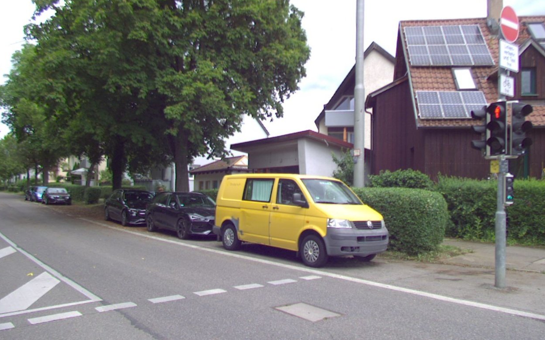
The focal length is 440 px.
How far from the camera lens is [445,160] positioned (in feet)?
50.5

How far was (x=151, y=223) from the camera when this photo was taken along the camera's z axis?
51.1 ft

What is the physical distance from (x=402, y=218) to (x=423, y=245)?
2.55ft

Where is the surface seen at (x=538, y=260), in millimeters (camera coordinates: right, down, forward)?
(6102, 2019, 9876)

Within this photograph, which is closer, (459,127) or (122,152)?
(459,127)

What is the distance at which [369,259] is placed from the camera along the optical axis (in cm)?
967

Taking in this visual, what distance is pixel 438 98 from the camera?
15962mm

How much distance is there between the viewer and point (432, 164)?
607 inches

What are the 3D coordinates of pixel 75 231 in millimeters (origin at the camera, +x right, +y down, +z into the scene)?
(-6899, 2099, 15398)

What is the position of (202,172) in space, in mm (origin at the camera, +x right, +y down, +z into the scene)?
(-5454, 211, 34646)

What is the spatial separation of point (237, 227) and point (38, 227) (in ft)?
31.1

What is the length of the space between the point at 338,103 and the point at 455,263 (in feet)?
87.1

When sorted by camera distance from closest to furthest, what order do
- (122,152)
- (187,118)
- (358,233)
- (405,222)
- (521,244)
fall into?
(358,233) < (405,222) < (521,244) < (187,118) < (122,152)

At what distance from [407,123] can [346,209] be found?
12.0 m

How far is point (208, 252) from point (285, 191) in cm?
235

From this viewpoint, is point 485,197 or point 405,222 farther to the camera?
point 485,197

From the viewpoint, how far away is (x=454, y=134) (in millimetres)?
15411

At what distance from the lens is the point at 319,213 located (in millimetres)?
8798

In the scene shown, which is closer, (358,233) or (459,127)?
(358,233)

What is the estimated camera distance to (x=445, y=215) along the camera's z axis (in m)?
10.5

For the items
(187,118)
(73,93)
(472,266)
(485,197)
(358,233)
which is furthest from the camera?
(73,93)

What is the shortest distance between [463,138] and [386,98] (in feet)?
16.7

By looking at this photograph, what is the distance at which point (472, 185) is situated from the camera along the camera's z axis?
45.0 feet
